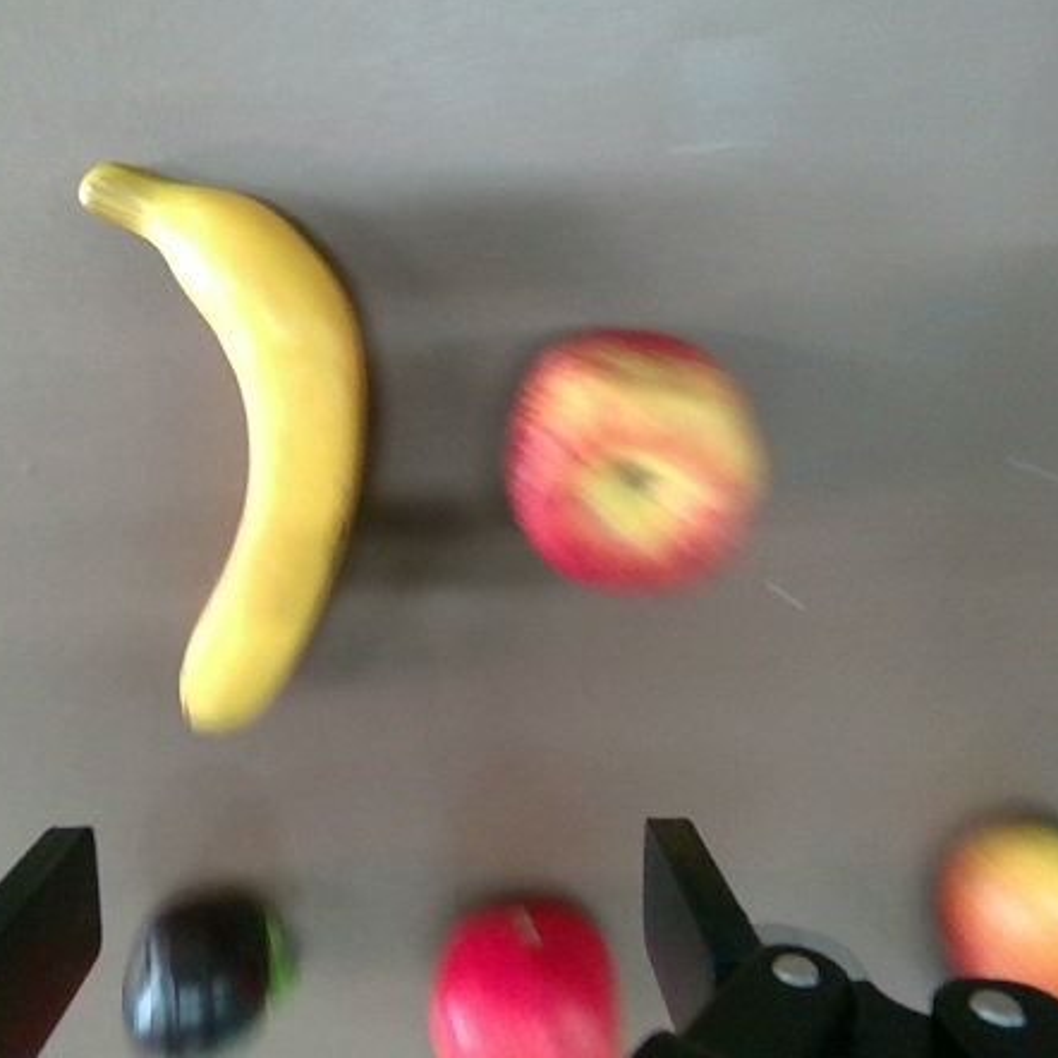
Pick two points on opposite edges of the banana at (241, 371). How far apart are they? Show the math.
Real span: about 15.5 cm
Edges: (204, 187), (299, 656)
Span in pixels = sqrt((299 - 204)^2 + (656 - 187)^2) = 479 px
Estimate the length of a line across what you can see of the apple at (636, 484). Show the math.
Real span: about 7.8 cm
Edges: (636, 331), (636, 592)
Span in pixels = 592 - 331 = 261 px
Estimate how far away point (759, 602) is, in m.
0.327
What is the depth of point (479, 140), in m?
0.274
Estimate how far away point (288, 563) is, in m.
0.297
